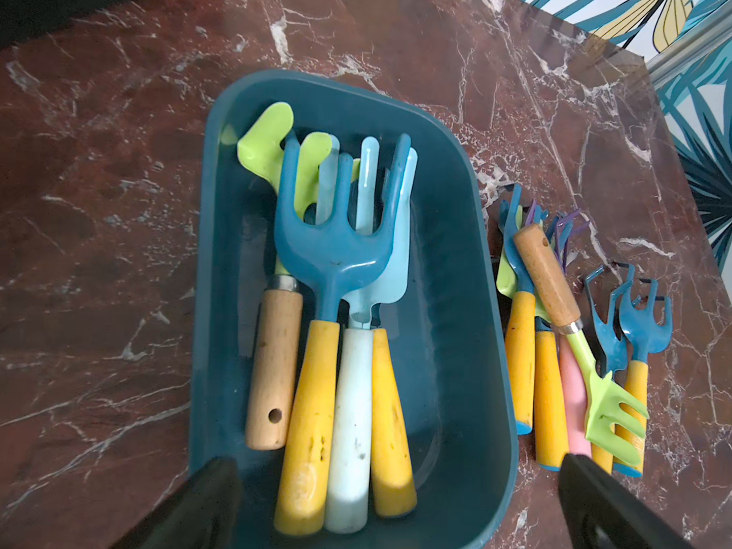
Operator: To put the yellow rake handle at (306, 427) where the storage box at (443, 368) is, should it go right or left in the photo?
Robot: right
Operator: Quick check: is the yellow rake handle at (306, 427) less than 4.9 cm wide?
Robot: yep
